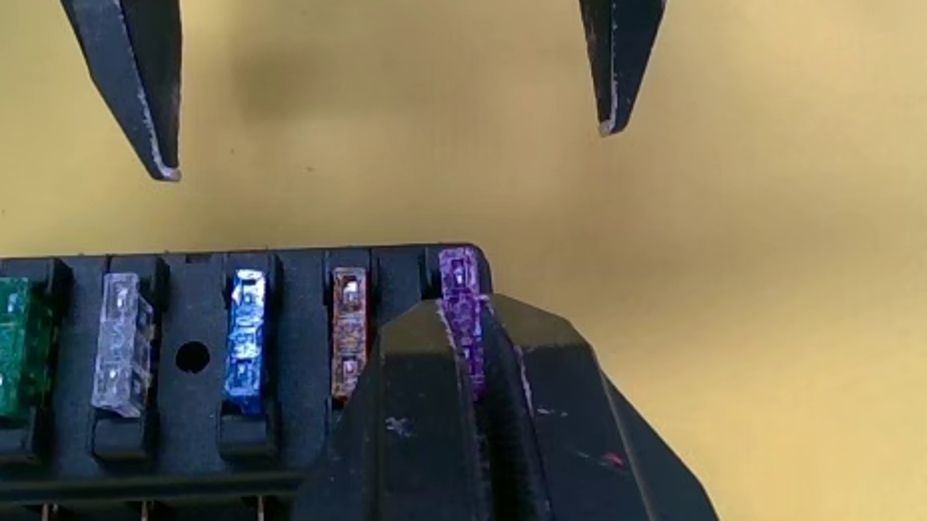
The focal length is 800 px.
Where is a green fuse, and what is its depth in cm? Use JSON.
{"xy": [14, 388], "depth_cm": 10.4}
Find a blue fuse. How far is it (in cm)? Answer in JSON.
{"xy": [244, 358], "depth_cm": 10.4}
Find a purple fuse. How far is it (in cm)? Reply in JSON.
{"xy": [458, 262], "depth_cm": 11.4}
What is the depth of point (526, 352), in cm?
7.8
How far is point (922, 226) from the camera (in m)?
0.150
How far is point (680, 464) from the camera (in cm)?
6.9
